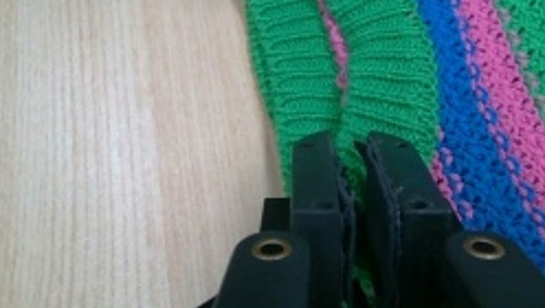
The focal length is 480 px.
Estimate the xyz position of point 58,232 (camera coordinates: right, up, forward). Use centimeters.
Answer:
(-5.1, -1.9, 12.0)

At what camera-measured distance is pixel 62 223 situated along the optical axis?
4.74 inches

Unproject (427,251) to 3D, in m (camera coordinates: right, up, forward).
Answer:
(0.025, -0.015, 0.074)

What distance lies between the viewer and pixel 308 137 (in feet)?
0.33

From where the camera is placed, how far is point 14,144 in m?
0.13

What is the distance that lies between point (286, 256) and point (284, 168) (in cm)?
4.4

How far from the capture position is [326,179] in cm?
8.3

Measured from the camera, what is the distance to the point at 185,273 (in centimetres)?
11.5

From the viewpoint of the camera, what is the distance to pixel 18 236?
119 millimetres

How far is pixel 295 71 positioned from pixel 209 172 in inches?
1.35

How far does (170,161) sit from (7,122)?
45mm

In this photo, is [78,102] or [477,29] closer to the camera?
[477,29]

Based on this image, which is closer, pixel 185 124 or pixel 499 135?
pixel 499 135

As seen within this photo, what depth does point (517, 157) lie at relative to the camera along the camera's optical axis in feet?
0.30

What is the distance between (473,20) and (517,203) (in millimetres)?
47

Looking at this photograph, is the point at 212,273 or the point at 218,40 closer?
the point at 212,273

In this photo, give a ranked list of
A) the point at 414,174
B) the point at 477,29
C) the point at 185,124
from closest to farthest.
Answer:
the point at 414,174
the point at 477,29
the point at 185,124

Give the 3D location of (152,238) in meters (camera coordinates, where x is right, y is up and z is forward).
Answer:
(-0.028, -0.020, 0.118)

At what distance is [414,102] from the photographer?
98 millimetres

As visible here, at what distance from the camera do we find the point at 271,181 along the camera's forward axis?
0.397ft

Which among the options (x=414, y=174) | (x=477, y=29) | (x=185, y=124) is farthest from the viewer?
(x=185, y=124)

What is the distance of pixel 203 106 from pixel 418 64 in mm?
59

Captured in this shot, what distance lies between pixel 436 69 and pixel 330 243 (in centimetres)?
5.2
